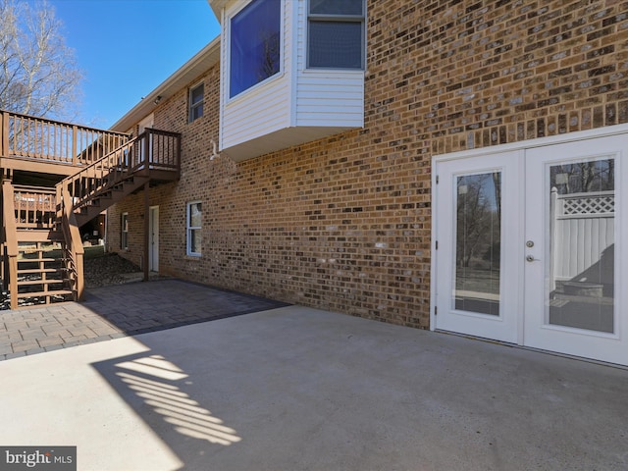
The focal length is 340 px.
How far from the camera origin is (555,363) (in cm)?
322

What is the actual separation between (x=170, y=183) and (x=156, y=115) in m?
2.85

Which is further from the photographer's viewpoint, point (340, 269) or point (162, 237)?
point (162, 237)

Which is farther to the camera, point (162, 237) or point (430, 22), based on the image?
point (162, 237)

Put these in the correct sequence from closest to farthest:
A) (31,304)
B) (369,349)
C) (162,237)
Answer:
(369,349), (31,304), (162,237)

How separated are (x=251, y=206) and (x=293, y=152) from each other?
5.39 ft

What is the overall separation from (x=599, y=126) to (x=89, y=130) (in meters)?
11.6

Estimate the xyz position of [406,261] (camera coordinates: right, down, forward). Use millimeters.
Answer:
(1235, 346, 4586)

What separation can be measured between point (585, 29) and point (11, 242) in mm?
8624

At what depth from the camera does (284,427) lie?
7.28 feet

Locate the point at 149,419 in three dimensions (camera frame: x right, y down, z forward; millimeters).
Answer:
(-1107, 1239, 2318)

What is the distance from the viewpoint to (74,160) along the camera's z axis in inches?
376

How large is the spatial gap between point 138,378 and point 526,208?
13.6 feet

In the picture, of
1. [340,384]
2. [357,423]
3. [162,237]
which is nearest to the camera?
[357,423]

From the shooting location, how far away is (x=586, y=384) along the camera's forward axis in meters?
2.79

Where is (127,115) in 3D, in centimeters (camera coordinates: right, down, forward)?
(-686, -441, 1263)

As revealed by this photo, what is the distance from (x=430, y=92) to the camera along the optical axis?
173 inches

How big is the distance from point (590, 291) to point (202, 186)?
321 inches

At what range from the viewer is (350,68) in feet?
17.2

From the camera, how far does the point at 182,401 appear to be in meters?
2.55

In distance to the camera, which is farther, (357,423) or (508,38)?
(508,38)

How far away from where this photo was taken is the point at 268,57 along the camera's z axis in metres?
6.02

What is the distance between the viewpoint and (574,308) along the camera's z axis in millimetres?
3391
